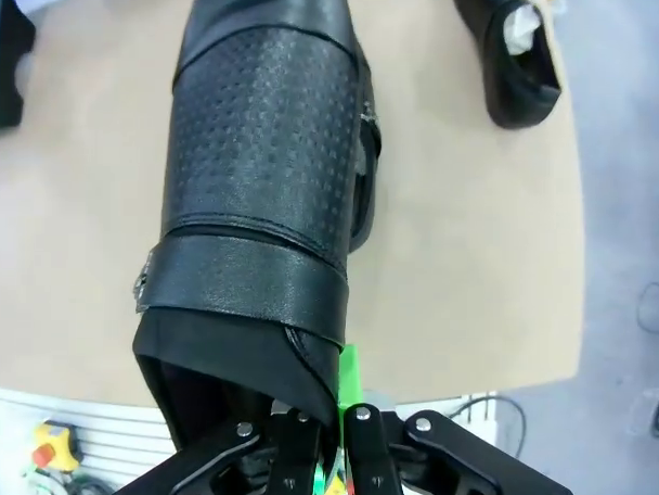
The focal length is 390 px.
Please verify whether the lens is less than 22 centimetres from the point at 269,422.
yep
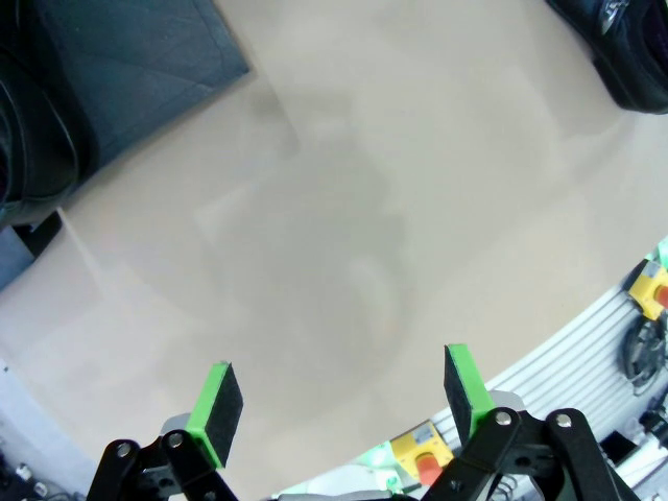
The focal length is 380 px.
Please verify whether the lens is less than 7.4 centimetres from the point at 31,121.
nope
